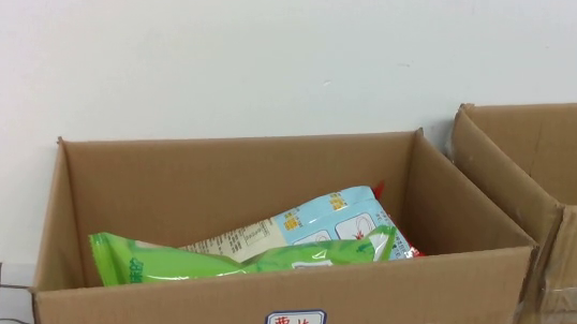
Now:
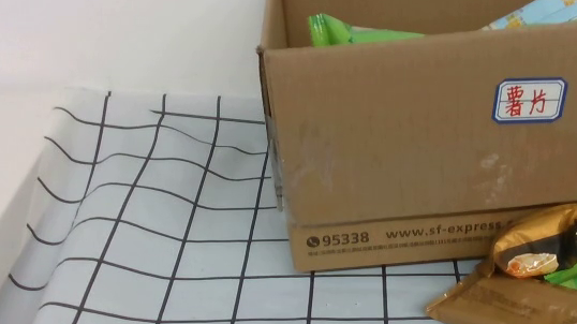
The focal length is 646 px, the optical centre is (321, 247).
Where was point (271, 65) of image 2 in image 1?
[44, 306]
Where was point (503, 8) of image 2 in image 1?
[285, 197]
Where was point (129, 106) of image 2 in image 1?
out of view
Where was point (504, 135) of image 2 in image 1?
out of view
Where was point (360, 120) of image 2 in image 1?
out of view
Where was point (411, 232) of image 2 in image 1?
out of view
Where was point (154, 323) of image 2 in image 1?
out of view
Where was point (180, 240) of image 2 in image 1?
out of view
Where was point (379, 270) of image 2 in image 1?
out of view
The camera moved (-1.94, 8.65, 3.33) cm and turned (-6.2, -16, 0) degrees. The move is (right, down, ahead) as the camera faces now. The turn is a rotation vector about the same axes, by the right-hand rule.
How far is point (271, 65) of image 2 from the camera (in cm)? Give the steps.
In image 1: (44, 306)
Lens distortion: small
Corrected for the turn = (44, 306) rotated by (6.2, 16, 0) degrees = (240, 234)
Disparity in y = 234 − 65 = 169 px
Pixels from centre = 234 − 247 = -13 px
Depth = (focal length × move down − pixels from centre × move ahead) / disparity = (646 × 8.65 − (-13) × 3.33) / 169 = (5587.9 − (-43.29)) / 169 = 5631.19 / 169 = 33.3 cm
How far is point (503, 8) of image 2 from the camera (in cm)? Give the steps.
In image 1: (285, 197)
Lens distortion: small
Corrected for the turn = (285, 197) rotated by (6.2, 16, 0) degrees = (469, 123)
Disparity in y = 123 − 8 = 115 px
Pixels from centre = 123 − 247 = -124 px
Depth = (focal length × move down − pixels from centre × move ahead) / disparity = (646 × 8.65 − (-124) × 3.33) / 115 = (5587.9 − (-412.92)) / 115 = 6000.82 / 115 = 52.2 cm
